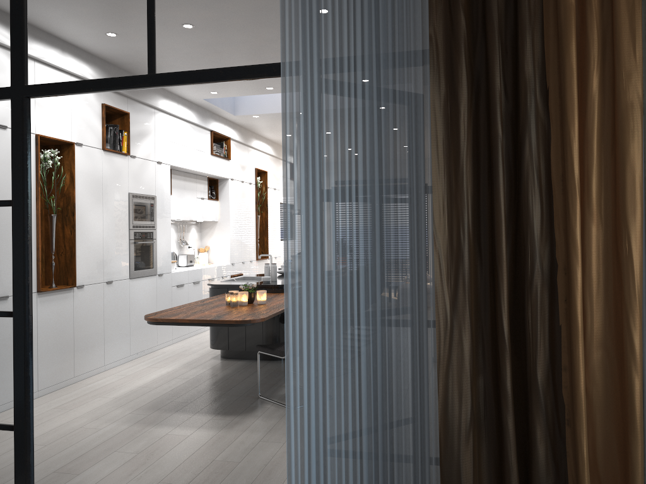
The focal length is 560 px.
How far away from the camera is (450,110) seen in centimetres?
176

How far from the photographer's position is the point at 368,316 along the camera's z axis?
1945mm

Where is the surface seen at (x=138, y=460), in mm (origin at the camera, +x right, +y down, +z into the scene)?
(-1193, 1507, 3615)

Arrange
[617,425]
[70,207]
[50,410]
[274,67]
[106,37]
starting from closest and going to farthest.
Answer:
1. [617,425]
2. [274,67]
3. [106,37]
4. [50,410]
5. [70,207]

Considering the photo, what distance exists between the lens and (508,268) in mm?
1787

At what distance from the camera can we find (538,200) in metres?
1.74

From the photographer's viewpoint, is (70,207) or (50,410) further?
(70,207)

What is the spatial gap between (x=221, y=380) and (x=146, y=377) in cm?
82

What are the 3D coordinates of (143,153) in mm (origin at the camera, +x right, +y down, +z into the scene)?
(-2192, -904, 6830)

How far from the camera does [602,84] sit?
5.68 feet

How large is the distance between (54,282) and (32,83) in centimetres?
352

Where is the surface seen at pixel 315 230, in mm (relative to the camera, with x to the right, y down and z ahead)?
(-26, 13, 1994)

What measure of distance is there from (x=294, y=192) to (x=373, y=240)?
1.07ft

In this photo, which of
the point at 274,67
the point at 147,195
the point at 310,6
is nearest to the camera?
the point at 310,6

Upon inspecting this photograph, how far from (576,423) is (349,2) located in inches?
61.0

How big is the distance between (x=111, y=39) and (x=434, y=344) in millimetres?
1888

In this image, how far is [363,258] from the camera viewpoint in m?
1.93

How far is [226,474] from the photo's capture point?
338 cm

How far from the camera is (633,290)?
1.65 metres

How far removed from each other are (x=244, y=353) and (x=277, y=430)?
2396mm

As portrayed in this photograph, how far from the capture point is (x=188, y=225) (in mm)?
9069

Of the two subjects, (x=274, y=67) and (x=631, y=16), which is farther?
(x=274, y=67)
